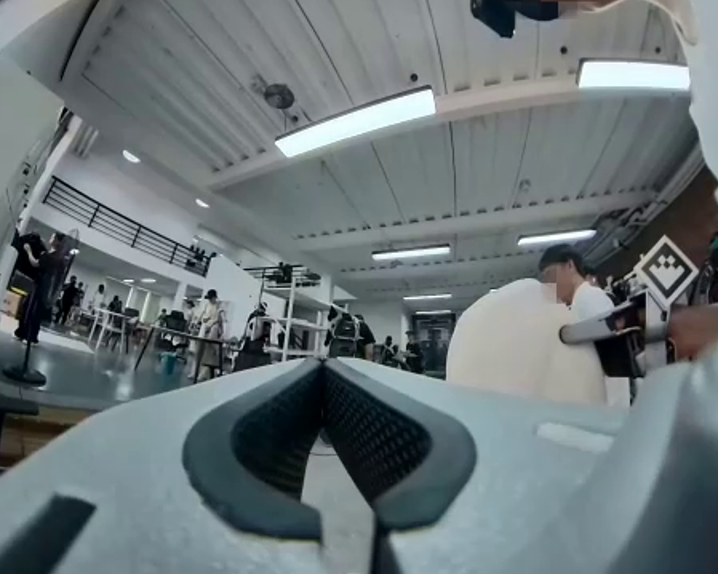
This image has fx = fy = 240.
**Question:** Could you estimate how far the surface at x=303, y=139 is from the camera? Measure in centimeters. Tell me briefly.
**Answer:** Looking through the camera, the surface at x=303, y=139 is about 150.5 centimeters away.

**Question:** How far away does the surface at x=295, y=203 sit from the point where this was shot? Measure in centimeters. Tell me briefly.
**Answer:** From the viewpoint of this photo, the surface at x=295, y=203 is 300.6 centimeters away.

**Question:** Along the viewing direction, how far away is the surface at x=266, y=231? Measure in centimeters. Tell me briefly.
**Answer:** The camera is separated from the surface at x=266, y=231 by 335.3 centimeters.

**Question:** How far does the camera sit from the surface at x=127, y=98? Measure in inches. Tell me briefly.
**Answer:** The depth of the surface at x=127, y=98 is 45.0 inches.

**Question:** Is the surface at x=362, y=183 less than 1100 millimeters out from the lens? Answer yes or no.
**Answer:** no

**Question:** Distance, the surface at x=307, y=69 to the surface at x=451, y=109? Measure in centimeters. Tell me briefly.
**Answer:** The distance from the surface at x=307, y=69 to the surface at x=451, y=109 is 109.3 centimeters.

